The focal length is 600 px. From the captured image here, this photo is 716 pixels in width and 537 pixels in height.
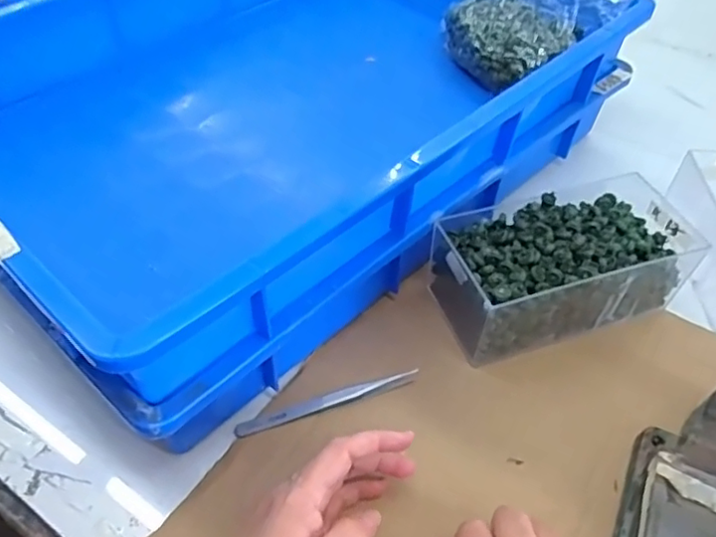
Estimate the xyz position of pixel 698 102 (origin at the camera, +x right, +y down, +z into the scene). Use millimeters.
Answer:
(373, -179, 677)

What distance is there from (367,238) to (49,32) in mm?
334

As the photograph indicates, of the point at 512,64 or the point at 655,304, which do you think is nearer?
the point at 655,304

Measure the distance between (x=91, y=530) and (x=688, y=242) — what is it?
0.45 metres

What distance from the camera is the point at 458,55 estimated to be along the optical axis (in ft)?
1.89

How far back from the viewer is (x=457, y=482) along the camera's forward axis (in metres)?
0.38

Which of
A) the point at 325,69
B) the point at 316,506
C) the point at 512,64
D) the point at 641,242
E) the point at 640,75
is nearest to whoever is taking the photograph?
the point at 316,506

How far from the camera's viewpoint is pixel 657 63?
2.409ft

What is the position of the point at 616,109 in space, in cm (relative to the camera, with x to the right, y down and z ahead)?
(27.7, -16.7, 66.2)

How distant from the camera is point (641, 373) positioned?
42.7cm

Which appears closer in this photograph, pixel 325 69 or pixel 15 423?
pixel 15 423

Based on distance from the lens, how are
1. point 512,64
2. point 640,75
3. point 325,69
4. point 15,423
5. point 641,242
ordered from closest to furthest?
point 15,423, point 641,242, point 512,64, point 325,69, point 640,75

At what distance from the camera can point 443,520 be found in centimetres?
35.9

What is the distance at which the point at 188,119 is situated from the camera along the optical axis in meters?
0.53

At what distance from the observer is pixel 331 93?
56.5cm

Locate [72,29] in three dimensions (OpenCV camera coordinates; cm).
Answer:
(-24.4, -20.2, 53.1)

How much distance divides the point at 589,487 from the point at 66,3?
1.824 ft

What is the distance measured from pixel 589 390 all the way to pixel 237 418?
0.810 feet

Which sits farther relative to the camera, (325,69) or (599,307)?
(325,69)

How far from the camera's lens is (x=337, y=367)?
1.406 ft

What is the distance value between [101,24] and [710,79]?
654mm

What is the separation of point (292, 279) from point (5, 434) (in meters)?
0.22

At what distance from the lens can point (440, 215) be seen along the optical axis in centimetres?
44.2
